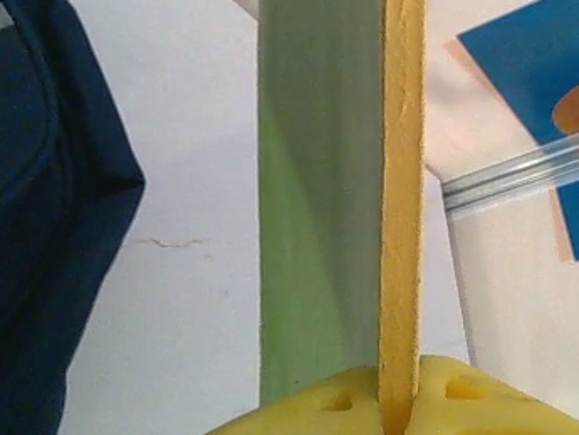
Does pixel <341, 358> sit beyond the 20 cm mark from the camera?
no
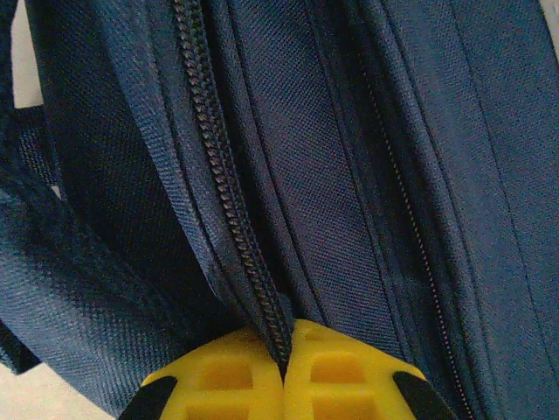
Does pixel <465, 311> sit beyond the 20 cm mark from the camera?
no
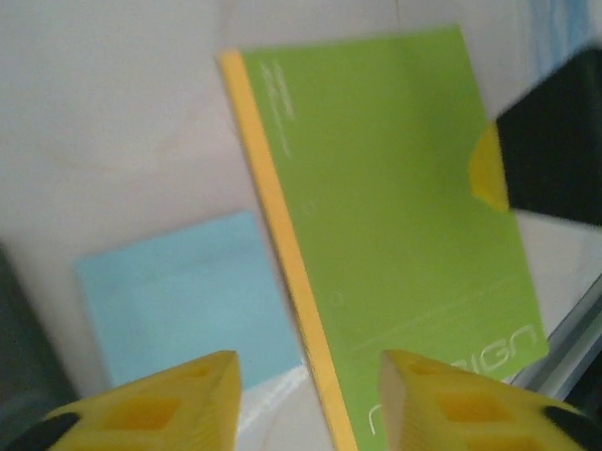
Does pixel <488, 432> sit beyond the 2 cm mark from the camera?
yes
